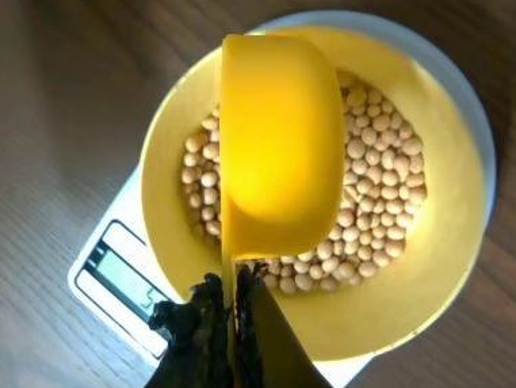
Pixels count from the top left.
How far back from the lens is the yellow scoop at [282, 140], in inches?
3.9 inches
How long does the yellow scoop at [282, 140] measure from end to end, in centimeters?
5.3 centimeters
